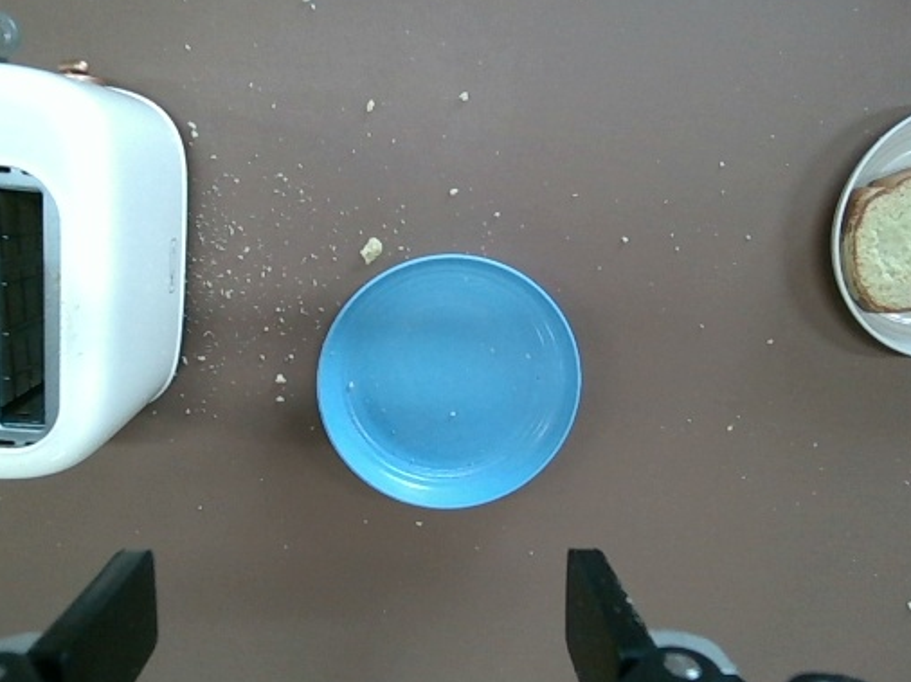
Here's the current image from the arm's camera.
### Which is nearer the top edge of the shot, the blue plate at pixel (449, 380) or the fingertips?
The blue plate at pixel (449, 380)

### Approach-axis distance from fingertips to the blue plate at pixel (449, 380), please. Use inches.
Approx. 14.8 inches

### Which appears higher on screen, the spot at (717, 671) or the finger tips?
The finger tips

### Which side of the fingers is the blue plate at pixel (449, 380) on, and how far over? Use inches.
1.7 inches to the right

